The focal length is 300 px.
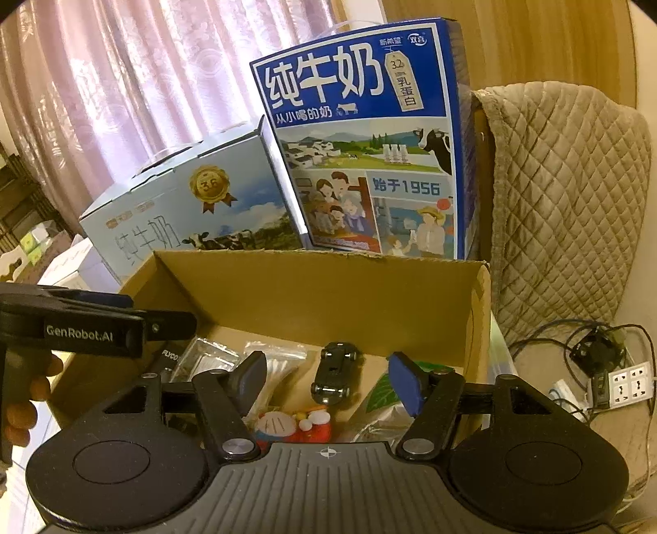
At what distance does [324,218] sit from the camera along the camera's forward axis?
0.41m

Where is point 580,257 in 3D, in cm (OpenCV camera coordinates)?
(46.9, -4.9, 42.8)

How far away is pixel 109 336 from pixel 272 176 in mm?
252

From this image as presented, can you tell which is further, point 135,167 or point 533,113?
point 135,167

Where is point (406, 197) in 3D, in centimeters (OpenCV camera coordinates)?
(8.4, -9.4, 31.7)

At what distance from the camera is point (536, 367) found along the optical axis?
0.53 meters

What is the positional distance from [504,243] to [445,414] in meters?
0.43

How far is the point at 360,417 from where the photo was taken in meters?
0.22

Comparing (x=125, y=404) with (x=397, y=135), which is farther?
(x=397, y=135)

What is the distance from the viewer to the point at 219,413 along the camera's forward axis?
7.0cm

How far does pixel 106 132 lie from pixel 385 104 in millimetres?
1460

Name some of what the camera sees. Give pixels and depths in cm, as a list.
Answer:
- green pack (382, 394): 23.4 cm
- quilted beige cover (567, 197): 35.3 cm
- black toy car (333, 372): 27.3 cm
- open cardboard box (329, 284): 24.1 cm

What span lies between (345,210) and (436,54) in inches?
8.73

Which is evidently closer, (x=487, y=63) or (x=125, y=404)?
(x=125, y=404)

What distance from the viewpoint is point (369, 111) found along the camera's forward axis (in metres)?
0.27

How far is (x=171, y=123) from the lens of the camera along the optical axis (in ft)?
3.50

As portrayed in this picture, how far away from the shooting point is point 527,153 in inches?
13.24

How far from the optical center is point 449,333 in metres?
0.23
